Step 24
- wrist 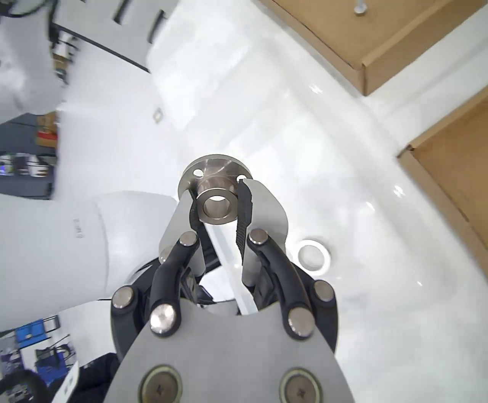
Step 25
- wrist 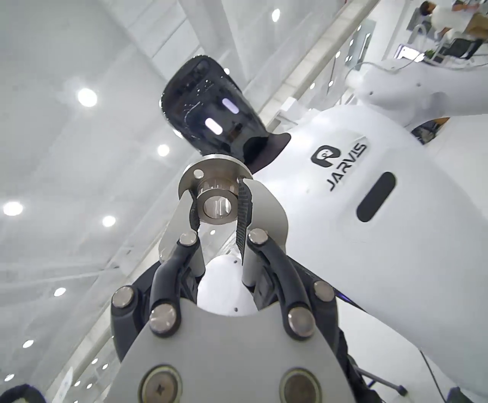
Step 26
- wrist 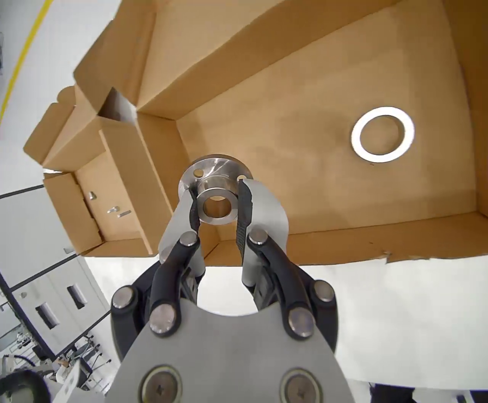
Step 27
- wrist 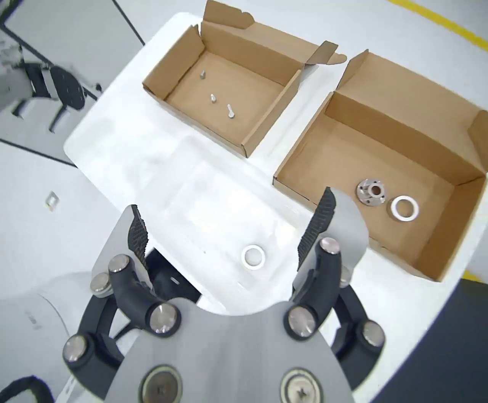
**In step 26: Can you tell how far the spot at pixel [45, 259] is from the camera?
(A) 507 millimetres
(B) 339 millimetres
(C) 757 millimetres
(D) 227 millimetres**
(C)

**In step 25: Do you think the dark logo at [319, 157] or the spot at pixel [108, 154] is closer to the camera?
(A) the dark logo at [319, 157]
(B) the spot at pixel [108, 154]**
(A)

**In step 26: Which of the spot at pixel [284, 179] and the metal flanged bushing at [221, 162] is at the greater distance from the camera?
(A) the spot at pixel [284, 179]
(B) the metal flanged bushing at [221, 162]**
(A)

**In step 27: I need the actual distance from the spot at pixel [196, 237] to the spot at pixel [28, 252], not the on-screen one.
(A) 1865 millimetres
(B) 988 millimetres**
(A)

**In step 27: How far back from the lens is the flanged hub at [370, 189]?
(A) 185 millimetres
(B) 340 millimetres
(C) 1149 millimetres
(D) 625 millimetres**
(B)

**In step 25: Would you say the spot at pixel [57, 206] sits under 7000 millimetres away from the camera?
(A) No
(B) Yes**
(B)

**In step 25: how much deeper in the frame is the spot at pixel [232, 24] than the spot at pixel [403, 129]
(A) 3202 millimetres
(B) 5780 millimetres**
(A)

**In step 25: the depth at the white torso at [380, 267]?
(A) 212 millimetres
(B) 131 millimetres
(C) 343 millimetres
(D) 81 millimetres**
(A)

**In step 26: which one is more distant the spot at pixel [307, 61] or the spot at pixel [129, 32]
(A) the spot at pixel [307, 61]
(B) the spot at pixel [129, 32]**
(B)

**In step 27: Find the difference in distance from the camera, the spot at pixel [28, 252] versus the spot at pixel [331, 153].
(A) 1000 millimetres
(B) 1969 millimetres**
(A)

